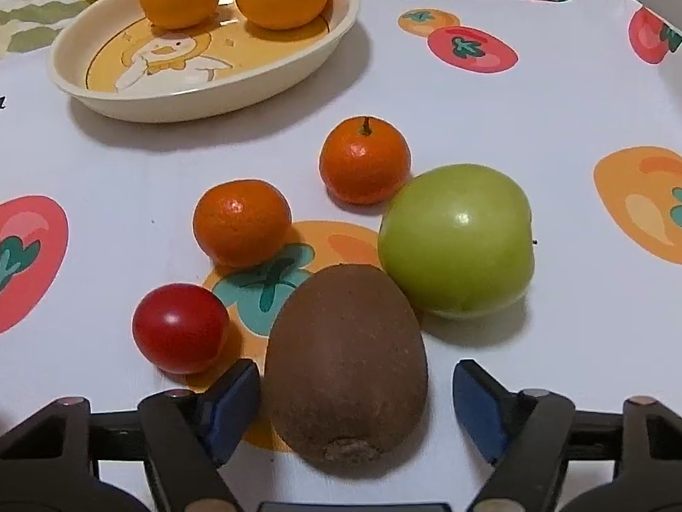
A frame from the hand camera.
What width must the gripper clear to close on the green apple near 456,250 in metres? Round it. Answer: 0.05m
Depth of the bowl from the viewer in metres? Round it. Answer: 0.28m
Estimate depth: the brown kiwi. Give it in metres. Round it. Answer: 0.12m
